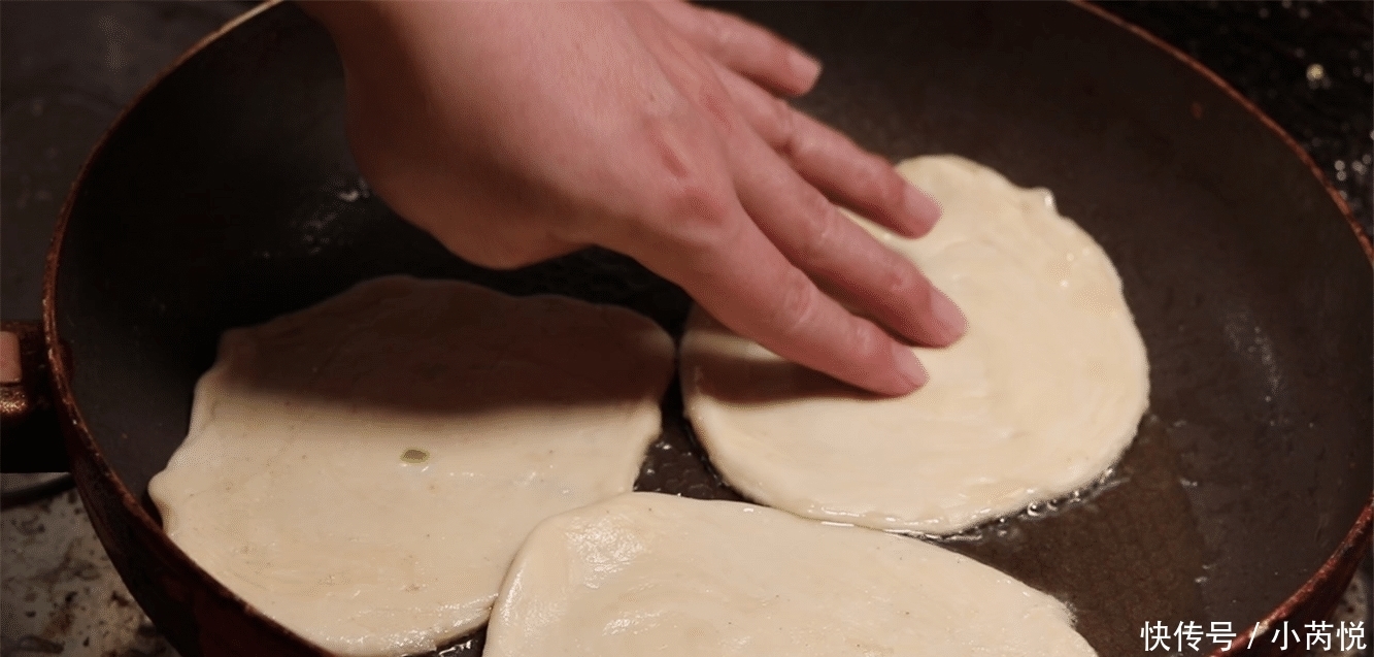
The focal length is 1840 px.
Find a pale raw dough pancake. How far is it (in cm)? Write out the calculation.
Pixel: (974, 395)
Endpoints: (718, 469), (1123, 304)
Size in pixels = sqrt((1123 - 718)^2 + (469 - 304)^2) = 437 px
True size: about 12.0 cm
Depth = focal length * true size / size in pixels = 1840 * 12.0 / 437 = 50.5 cm
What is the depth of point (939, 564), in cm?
46.7
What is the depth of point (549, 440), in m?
0.49
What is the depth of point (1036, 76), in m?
0.60
